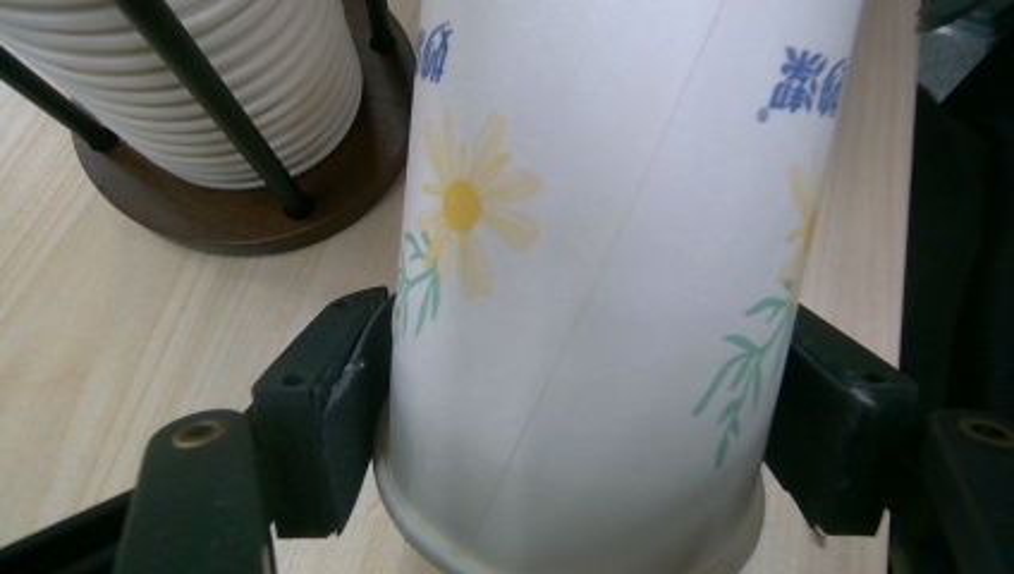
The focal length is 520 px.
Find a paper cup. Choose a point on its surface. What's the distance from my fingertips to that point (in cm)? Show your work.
Where the fingertips would meet: pixel (551, 321), depth ≈ 11.4 cm
Paper cup: pixel (625, 120), depth ≈ 4.5 cm
Forward = object depth - fingertip depth = 4.5 - 11.4 = -6.9 cm
Right of the fingertips ≈ 0.1 cm
Down from the fingertips ≈ -2.2 cm
Total distance = sqrt(forward^2 + right^2 + down^2) = sqrt((-6.9)^2 + 0.1^2 + (-2.2)^2) = 7.2 cm
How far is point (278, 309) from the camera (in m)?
0.158
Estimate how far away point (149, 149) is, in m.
0.136
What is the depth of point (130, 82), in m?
0.108
